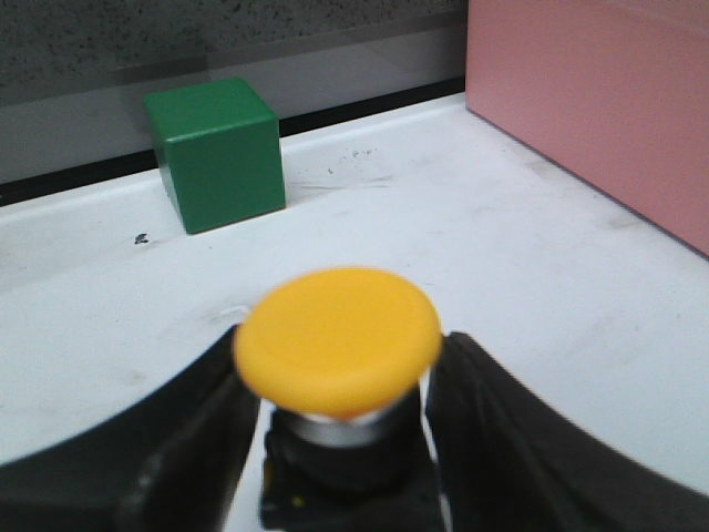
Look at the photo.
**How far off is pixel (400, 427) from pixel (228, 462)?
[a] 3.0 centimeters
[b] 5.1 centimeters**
[a] 3.0 centimeters

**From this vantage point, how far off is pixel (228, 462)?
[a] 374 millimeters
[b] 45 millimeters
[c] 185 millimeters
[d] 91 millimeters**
[d] 91 millimeters

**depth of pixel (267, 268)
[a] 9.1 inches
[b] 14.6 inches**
[a] 9.1 inches

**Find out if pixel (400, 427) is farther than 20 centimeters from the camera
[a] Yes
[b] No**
[b] No

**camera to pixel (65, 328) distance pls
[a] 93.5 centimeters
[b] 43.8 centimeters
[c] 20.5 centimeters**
[c] 20.5 centimeters

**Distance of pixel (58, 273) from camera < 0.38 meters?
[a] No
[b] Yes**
[b] Yes

